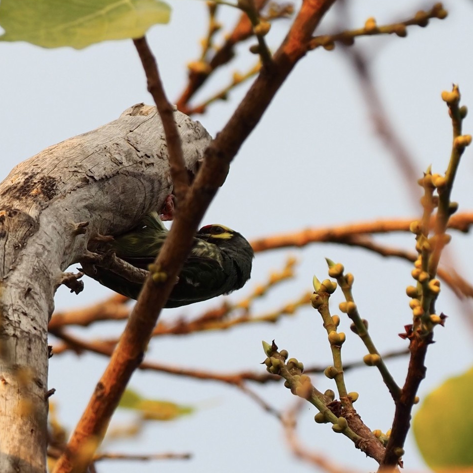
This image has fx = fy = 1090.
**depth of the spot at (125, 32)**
71.1 centimeters

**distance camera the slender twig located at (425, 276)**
72.2 centimeters

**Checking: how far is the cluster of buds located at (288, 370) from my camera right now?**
88.1 centimeters

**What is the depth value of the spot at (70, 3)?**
72.9 centimeters

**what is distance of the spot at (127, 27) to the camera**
71.5 centimeters

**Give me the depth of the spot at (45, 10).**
72.1 centimeters

